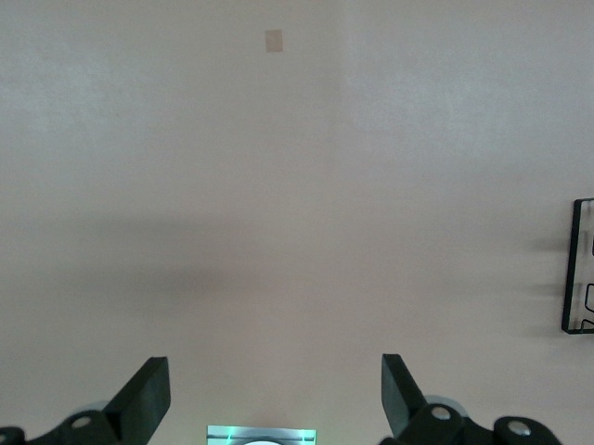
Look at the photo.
What's the camera-distance offset of the point at (21, 108) beyond the point at (434, 429)?
a) 0.43m b) 0.92m
Answer:
a
depth of the point at (176, 173)
a) 0.87m b) 0.55m
Answer:
b
what's the real distance the point at (21, 108) to the point at (384, 120)
a) 0.54m b) 0.29m
Answer:
a
Depth of the point at (159, 207) from the viewer?
a) 0.90m b) 0.35m c) 1.45m d) 0.56m
Answer:
d
